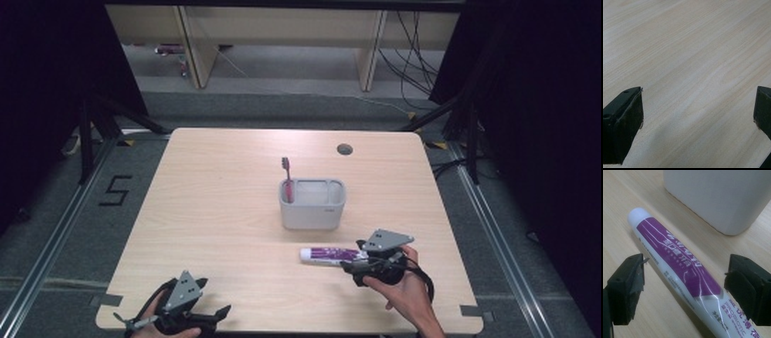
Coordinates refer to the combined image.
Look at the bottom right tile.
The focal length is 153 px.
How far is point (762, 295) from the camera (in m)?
0.068
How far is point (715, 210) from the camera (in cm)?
18.3
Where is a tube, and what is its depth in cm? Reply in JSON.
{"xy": [678, 264], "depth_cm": 14.9}
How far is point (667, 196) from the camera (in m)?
0.235
